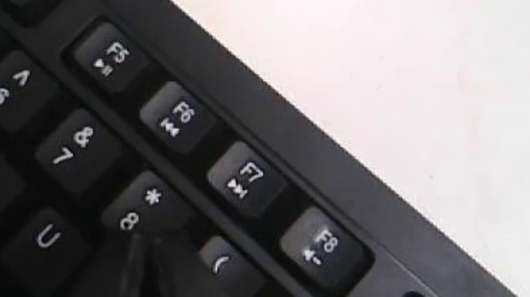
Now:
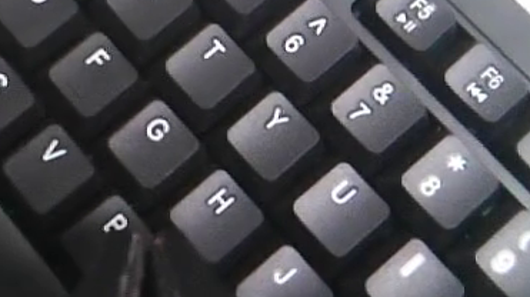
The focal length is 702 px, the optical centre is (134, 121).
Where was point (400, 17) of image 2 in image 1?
[98, 62]
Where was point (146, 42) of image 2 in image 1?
out of view
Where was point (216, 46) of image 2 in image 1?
out of view
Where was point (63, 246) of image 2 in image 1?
out of view
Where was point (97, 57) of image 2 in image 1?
out of view
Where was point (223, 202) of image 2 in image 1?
out of view
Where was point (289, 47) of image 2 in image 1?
out of view
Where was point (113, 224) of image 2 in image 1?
out of view
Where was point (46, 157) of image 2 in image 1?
out of view
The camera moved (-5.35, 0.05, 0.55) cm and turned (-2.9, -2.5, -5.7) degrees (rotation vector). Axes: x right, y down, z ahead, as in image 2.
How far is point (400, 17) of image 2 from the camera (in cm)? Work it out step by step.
Match in image 1: (98, 62)
Lens distortion: small
With the camera's turn undone = (98, 62) rotated by (2.9, 2.5, 5.7) degrees = (136, 24)
Parallax in x = 136 - 400 = -264 px
Pixels from centre = 136 - 134 = 2 px
Depth = (focal length × move right - pixels from centre × move ahead) / parallax = (702 × (-5.35) - 2 × 0.55) / (-264) = (-3755.7 - 1.1) / (-264) = -3756.8 / (-264) = 14.2 cm
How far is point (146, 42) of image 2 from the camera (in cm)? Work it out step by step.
Match in image 1: out of view, so can't triangulate
Estimated depth ≈ 14.5 cm
